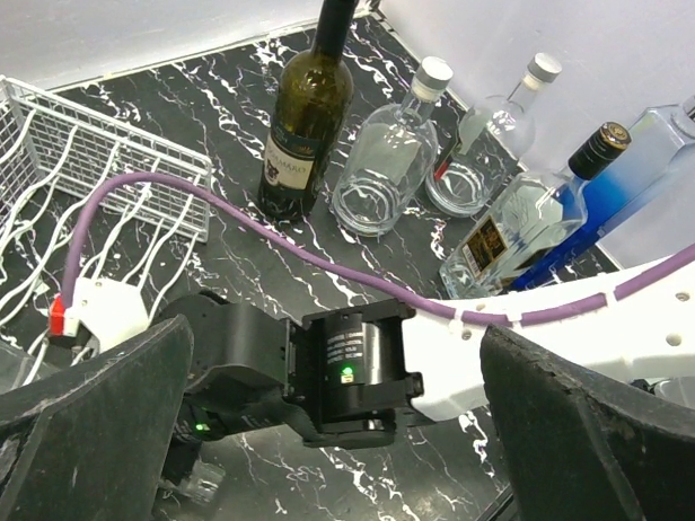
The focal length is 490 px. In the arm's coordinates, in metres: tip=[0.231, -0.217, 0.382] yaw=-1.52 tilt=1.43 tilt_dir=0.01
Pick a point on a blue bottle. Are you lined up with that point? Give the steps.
Blue bottle: pixel (672, 137)
Going straight down, the gripper lands at: (225, 481)
Error right in the image ~ 0.341 m
Error up in the image ~ 0.265 m
Image right, in the arm's axes = (cos(yaw), sin(yaw)) = (cos(-1.52), sin(-1.52)) = (0.051, -0.999)
Image up, in the arm's axes = (-sin(yaw), cos(yaw)) = (0.999, 0.051)
Move = error right * image right + error up * image up = 0.341 * (0.051, -0.999) + 0.265 * (0.999, 0.051) = (0.282, -0.327) m
New position = tip + move = (0.231, -0.217) + (0.282, -0.327) = (0.513, -0.544) m
Distance to move = sqrt(0.282**2 + (-0.327)**2) = 0.432 m
Lined up (within 0.02 m)? 0.432 >= 0.02, so no
